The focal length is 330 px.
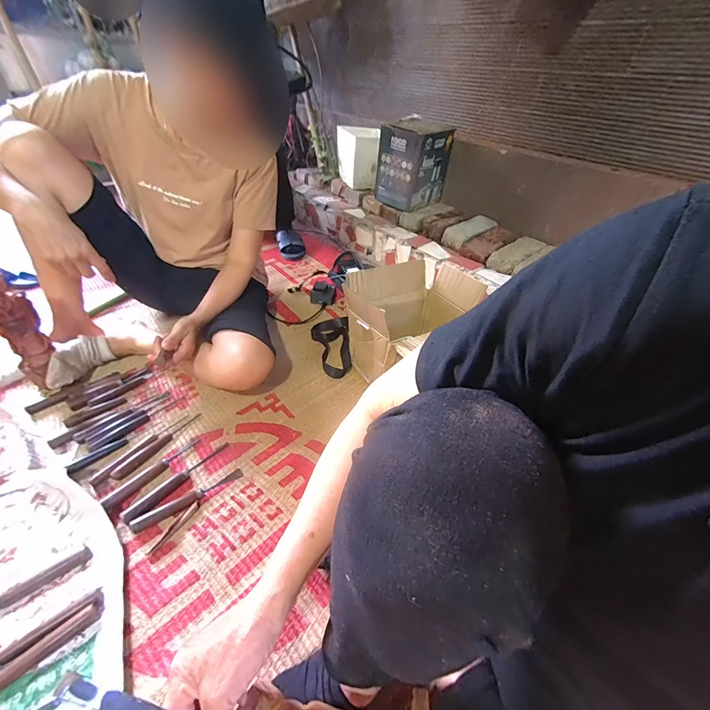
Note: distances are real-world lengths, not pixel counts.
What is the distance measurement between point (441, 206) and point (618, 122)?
531 mm

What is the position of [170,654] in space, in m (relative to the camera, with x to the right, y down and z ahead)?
(-0.231, 0.376, 0.411)

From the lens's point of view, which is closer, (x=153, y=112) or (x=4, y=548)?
(x=4, y=548)

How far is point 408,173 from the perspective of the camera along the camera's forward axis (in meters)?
1.126

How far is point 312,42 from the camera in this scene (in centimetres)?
131.2

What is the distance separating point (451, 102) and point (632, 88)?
1.803 ft

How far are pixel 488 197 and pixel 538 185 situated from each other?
0.516ft

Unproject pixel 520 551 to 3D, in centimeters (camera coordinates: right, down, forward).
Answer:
(6.4, 7.6, 12.7)

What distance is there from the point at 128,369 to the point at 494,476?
84.5 cm

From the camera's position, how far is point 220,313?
721 millimetres

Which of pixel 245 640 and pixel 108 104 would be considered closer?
pixel 245 640

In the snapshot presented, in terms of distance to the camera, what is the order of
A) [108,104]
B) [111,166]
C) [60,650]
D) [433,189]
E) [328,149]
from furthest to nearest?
[328,149] → [433,189] → [111,166] → [108,104] → [60,650]

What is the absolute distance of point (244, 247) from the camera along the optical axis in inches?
31.12

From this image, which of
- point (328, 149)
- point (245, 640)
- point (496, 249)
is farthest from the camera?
point (328, 149)

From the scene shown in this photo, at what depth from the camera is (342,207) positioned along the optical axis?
4.239 feet

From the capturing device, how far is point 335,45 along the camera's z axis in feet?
4.660

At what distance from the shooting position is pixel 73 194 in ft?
2.081

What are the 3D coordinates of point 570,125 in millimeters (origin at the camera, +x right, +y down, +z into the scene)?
(632, -671, 962)

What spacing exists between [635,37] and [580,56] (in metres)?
0.122

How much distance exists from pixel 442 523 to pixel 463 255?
1.032 metres

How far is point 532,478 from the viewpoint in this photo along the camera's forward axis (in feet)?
0.441

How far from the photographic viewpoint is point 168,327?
0.901 meters

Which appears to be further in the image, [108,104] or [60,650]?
[108,104]
